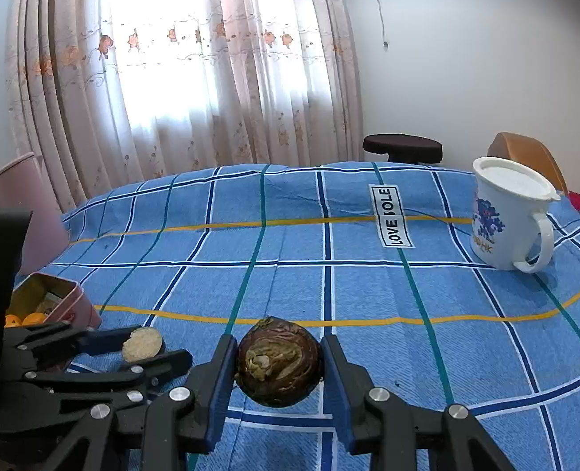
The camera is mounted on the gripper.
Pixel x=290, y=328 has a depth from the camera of 4.2 inches.
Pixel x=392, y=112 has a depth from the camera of 82.6 inches.
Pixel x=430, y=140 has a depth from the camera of 71.2 inches.
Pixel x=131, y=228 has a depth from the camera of 15.0 inches.
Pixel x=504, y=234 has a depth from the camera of 8.0 inches.
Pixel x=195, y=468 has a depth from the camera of 4.0 inches.
